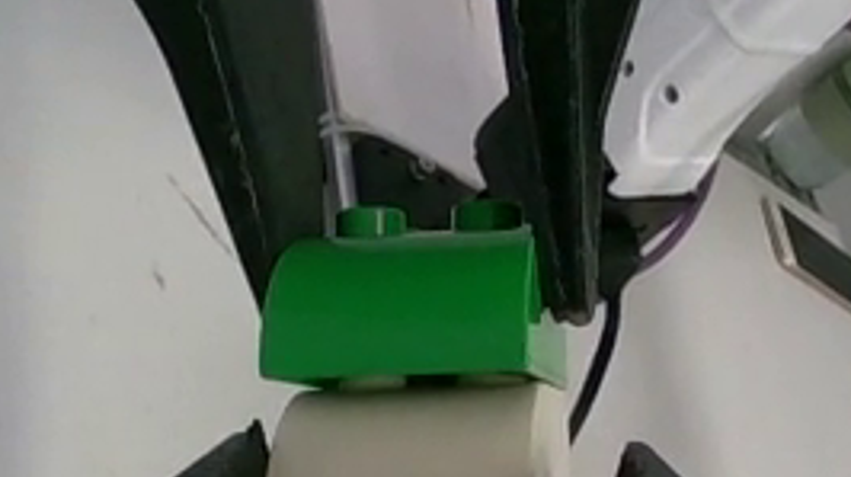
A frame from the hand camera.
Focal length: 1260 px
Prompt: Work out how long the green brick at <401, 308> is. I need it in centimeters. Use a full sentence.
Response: In the real world, the longest dimension of the green brick at <401, 308> is about 3.2 centimeters.

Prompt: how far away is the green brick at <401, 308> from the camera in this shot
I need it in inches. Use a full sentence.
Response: The camera sees the green brick at <401, 308> at a depth of 5.7 inches.

